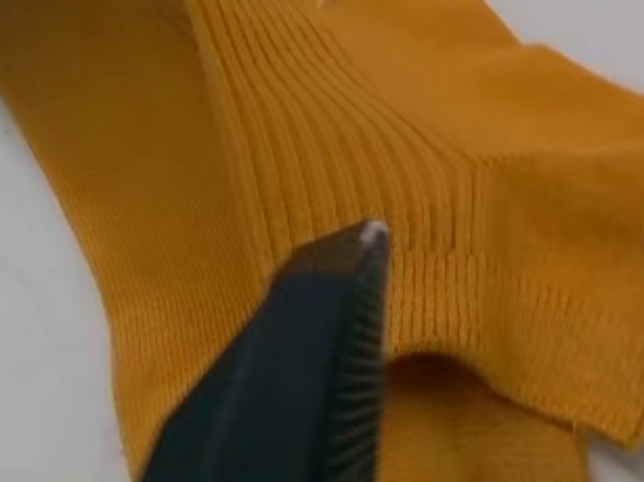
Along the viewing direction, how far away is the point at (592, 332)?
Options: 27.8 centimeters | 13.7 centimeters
13.7 centimeters
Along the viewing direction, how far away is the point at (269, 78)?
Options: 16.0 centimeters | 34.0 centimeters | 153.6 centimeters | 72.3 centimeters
16.0 centimeters
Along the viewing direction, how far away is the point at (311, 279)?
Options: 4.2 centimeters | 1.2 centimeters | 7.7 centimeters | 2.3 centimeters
7.7 centimeters
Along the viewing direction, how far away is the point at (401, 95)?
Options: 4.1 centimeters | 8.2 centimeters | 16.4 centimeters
16.4 centimeters
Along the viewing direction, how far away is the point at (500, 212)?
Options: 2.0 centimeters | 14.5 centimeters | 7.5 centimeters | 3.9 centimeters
14.5 centimeters
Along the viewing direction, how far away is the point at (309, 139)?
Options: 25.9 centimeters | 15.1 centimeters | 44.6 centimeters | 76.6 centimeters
15.1 centimeters
